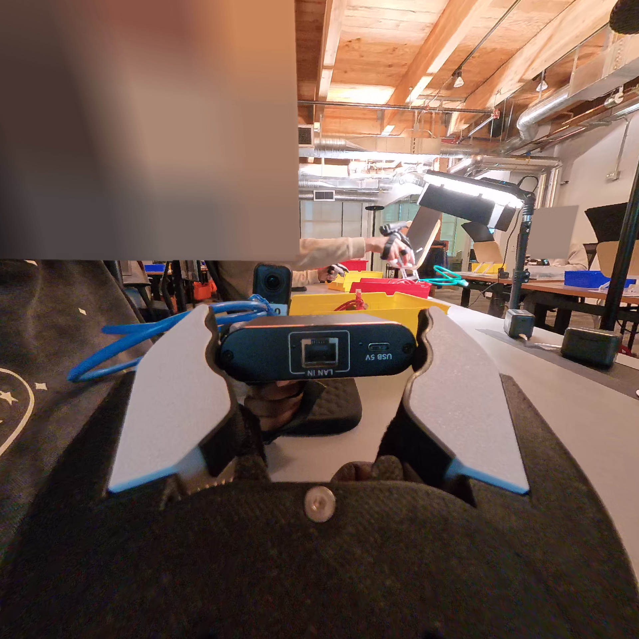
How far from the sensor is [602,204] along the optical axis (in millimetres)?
4148

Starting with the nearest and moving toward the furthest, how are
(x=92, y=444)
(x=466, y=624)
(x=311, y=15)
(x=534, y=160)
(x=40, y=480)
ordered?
(x=466, y=624), (x=92, y=444), (x=40, y=480), (x=311, y=15), (x=534, y=160)

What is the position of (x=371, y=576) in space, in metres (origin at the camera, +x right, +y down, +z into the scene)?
(0.008, 0.040, 0.041)

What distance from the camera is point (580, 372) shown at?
0.474 meters

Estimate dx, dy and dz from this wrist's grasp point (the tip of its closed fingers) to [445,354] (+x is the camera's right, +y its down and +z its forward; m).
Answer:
(0.043, 0.020, -0.053)

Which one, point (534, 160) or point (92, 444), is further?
point (534, 160)

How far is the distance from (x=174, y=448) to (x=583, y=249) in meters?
3.753

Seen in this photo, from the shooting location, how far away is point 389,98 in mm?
4361

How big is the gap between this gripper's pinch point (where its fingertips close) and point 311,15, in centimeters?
427.7

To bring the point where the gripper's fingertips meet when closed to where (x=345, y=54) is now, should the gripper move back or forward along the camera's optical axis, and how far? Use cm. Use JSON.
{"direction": "forward", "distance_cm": 330.8}

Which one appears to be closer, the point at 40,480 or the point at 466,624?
the point at 466,624

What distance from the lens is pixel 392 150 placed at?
4501 millimetres

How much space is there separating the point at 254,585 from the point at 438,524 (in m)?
0.032

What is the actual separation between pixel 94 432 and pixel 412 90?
486.2 cm

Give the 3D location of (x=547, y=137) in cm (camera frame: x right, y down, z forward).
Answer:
(351.2, -280.4, 413.3)

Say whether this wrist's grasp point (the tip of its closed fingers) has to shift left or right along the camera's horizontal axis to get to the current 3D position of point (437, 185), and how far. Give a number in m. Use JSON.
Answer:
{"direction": "right", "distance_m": 0.381}

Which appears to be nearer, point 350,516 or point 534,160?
point 350,516

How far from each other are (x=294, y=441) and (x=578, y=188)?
6.476 meters

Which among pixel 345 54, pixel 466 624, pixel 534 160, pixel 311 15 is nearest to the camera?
pixel 466 624

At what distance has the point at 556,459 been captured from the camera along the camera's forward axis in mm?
62

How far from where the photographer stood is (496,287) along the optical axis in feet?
7.834

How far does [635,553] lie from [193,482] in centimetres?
30.7

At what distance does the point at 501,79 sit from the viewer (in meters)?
3.647

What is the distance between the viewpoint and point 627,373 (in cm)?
47.2

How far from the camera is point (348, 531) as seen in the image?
0.046 meters

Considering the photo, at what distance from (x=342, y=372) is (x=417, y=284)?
945mm

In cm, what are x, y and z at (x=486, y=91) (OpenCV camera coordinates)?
(245.6, -335.9, 395.3)
